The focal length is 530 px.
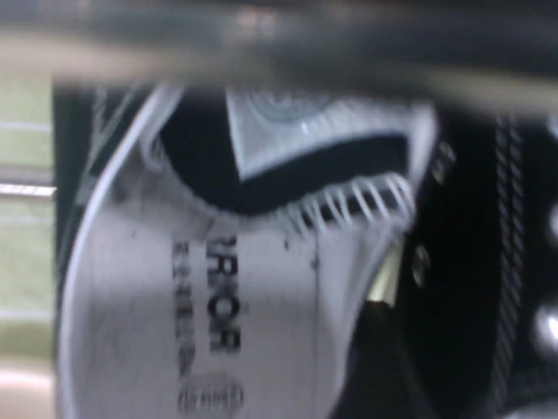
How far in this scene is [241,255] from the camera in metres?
0.141

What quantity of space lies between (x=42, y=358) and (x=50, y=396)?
17 mm

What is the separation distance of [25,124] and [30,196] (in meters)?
0.031

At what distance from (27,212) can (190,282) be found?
0.124 metres

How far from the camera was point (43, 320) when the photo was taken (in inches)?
8.89

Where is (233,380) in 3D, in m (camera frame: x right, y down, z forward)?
(-0.013, 0.047, 0.144)

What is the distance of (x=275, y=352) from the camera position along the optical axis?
14.4 cm

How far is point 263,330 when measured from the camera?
14.3cm

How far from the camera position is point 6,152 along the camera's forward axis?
0.744ft

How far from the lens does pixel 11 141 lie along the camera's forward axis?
0.227 m

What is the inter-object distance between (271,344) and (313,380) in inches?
0.61

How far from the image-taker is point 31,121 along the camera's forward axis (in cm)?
22.8

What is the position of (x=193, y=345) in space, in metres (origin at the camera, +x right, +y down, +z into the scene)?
(-0.023, 0.037, 0.141)

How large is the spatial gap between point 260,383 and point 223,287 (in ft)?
0.095

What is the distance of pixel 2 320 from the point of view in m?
0.224

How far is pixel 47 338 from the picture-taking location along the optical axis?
0.742 feet

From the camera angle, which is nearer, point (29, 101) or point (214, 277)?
point (214, 277)

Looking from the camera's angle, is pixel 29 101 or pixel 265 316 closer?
pixel 265 316

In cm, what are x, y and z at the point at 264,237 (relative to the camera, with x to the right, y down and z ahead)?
(-0.4, 0.7, 14.0)
